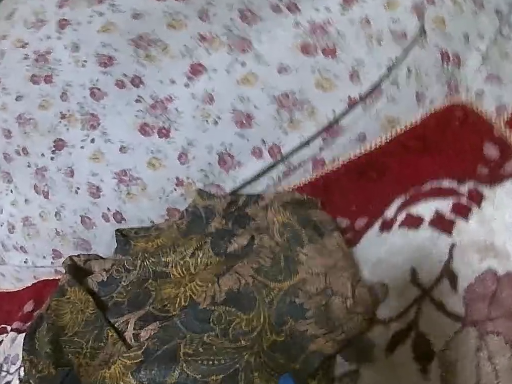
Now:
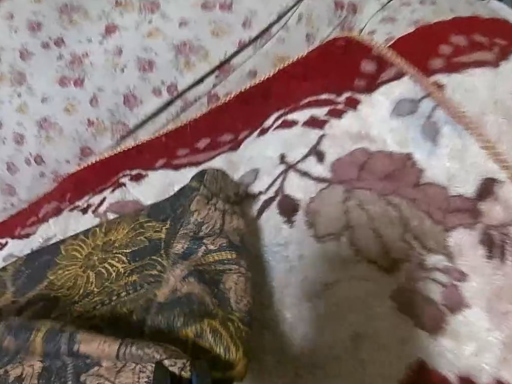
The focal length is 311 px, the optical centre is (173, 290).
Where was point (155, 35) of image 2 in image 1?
[251, 82]
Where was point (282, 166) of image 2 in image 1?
[415, 288]
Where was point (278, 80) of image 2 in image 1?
[392, 150]
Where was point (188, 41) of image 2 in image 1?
[291, 93]
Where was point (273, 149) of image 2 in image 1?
[402, 258]
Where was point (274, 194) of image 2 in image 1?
[407, 327]
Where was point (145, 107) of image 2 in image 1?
[243, 170]
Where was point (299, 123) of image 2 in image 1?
[425, 221]
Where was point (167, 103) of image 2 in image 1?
[269, 167]
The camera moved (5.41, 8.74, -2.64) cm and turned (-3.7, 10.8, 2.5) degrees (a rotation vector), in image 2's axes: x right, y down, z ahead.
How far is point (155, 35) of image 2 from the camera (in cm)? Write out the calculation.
In image 1: (251, 82)
Lens distortion: too large to triangulate
Depth by eye ≈ 34.6 cm
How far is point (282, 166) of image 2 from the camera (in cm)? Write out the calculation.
In image 1: (415, 288)
Lens distortion: too large to triangulate
Depth by eye ≈ 24.8 cm
